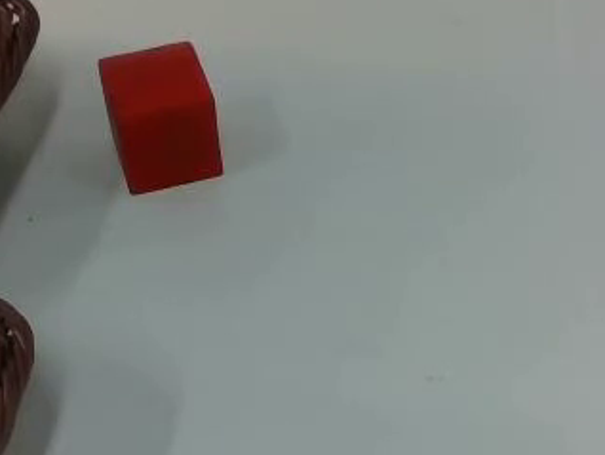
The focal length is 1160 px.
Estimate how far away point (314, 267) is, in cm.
54.2
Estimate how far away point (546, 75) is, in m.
0.626
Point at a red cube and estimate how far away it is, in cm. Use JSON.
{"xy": [158, 115], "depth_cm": 55.0}
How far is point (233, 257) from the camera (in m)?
0.550
